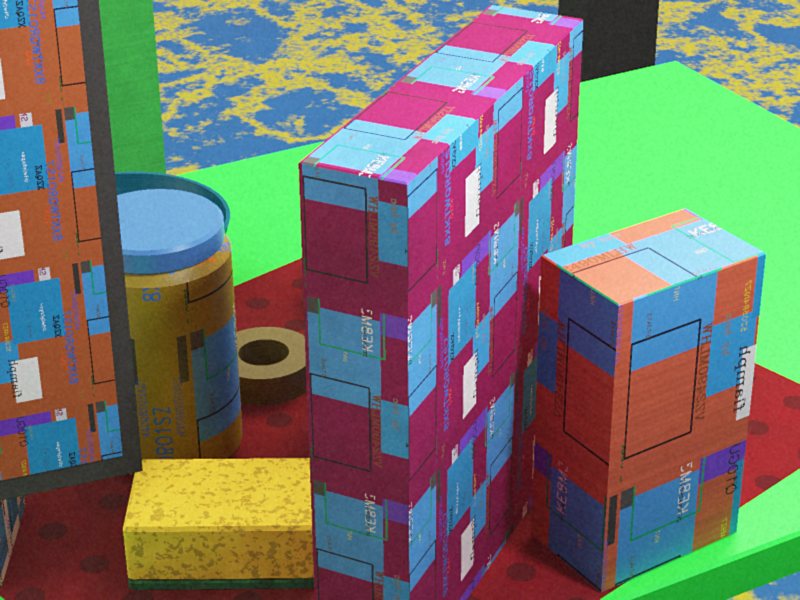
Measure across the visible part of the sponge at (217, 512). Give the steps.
Actual size: about 7.3 cm
Edge pixels: (217, 459), (218, 588)
Apparent size = sqrt((218 - 217)^2 + (588 - 459)^2) = 129 px
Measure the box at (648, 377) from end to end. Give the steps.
Actual size: about 18.9 cm
Edge pixels: (641, 574), (654, 219)
Apparent size = sqrt((654 - 641)^2 + (574 - 219)^2) = 355 px
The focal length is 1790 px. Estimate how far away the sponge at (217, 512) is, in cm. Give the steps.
Depth = focal length * actual size / apparent size = 1790 * 7.3 / 129 = 101.3 cm
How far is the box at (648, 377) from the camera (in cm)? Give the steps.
Depth = focal length * actual size / apparent size = 1790 * 18.9 / 355 = 95.3 cm
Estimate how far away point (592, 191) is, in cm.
135.9
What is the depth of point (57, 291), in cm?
79.5
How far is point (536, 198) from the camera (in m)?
0.904
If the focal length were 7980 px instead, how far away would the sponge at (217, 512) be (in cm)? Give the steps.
Depth = focal length * actual size / apparent size = 7980 * 7.3 / 129 = 451.6 cm
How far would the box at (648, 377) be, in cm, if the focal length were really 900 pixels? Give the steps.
Depth = focal length * actual size / apparent size = 900 * 18.9 / 355 = 47.9 cm
